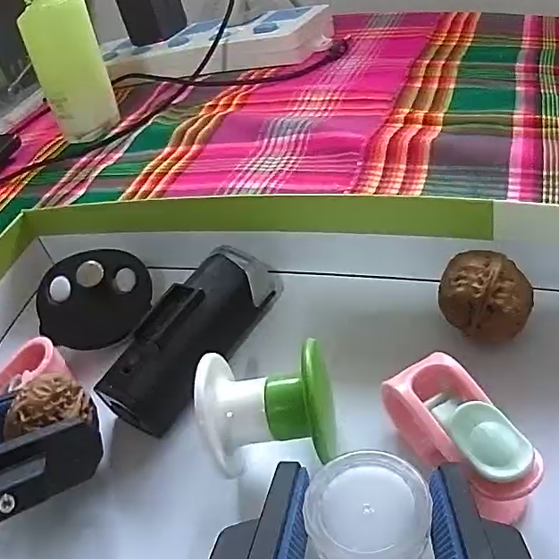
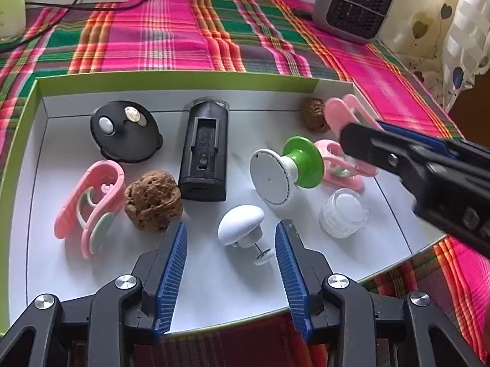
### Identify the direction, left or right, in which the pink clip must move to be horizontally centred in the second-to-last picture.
Left.

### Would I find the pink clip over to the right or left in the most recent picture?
Left.

